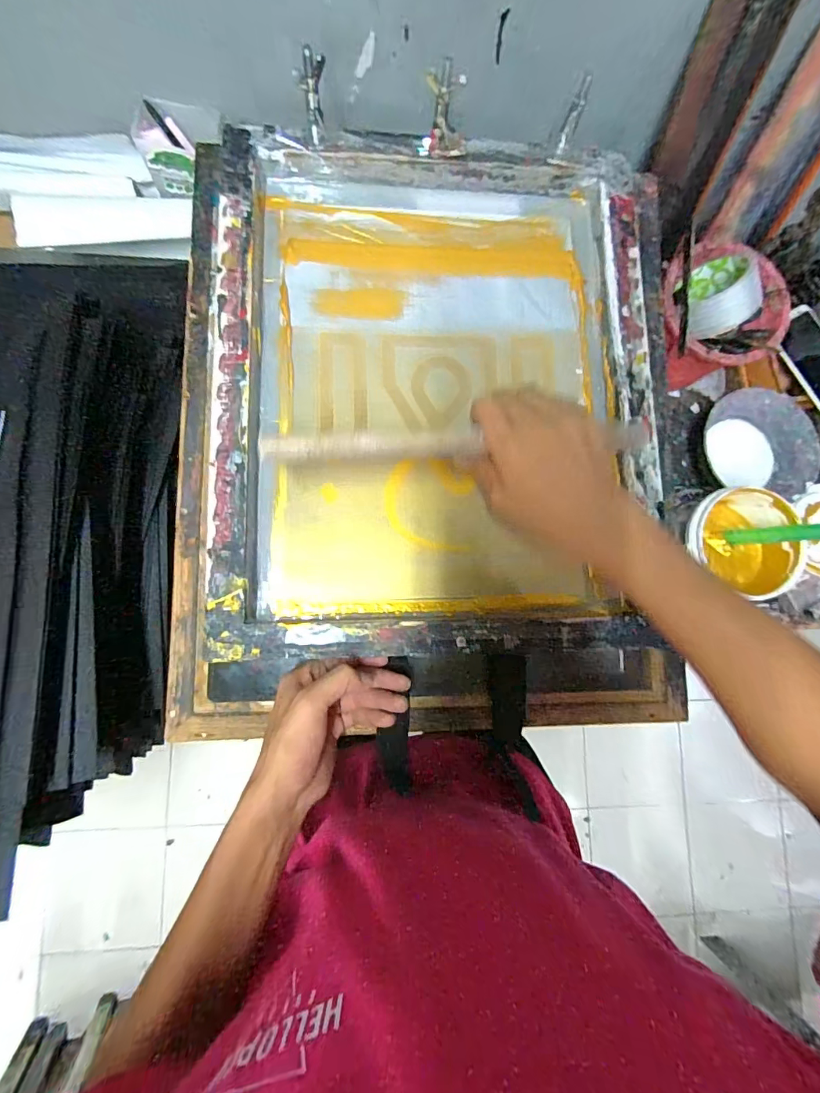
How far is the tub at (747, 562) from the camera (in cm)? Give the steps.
Edge pixels: (685, 544), (806, 544)
Actual size ≈ 14.4 cm
Size in pixels = 806 - 685 = 121 px
Focal length ≈ 440 px
Depth = focal length × actual size / size in pixels = 440 × 14.4 / 121 = 52.4 cm
